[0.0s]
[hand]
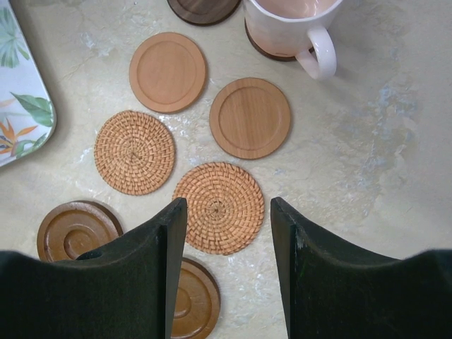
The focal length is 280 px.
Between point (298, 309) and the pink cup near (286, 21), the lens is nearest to point (298, 309).
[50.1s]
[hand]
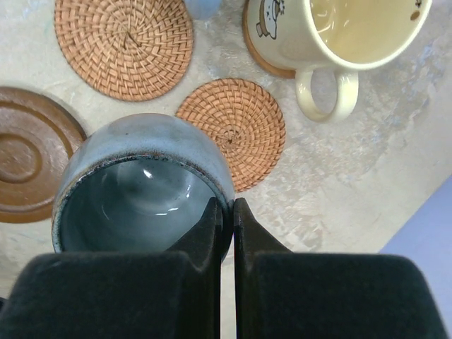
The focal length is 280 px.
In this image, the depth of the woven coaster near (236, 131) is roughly 25 cm.
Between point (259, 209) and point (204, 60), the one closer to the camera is point (204, 60).
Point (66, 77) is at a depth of 21 cm.
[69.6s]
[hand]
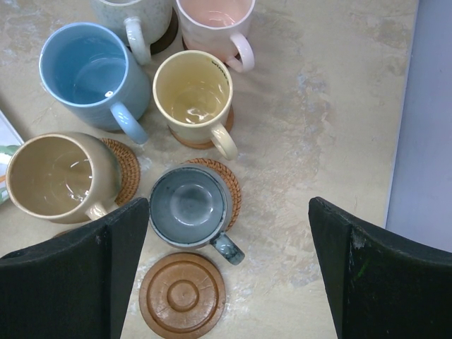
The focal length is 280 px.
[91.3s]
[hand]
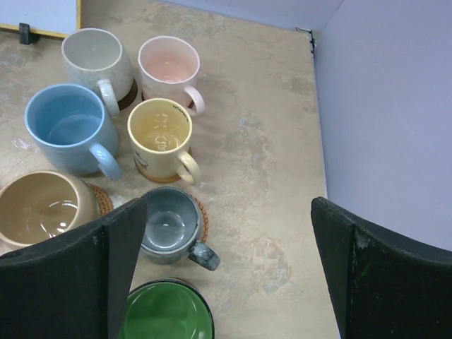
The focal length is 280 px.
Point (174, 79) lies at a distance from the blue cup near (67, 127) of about 18 cm.
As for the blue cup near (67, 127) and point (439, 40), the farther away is the blue cup near (67, 127).
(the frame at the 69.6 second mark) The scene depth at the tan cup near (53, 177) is 32 cm.
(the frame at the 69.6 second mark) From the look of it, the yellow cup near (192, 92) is 37 cm from the camera.
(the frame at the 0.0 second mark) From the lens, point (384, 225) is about 31 cm away.
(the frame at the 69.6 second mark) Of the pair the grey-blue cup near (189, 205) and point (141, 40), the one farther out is the grey-blue cup near (189, 205).
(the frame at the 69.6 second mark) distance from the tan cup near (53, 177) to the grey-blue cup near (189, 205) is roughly 16 cm
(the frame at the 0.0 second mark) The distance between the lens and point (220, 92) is 31 cm.
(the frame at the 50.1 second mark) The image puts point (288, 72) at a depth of 25 cm.
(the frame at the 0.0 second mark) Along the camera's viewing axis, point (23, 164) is 34 cm out.
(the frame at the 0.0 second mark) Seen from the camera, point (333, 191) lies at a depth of 31 cm.
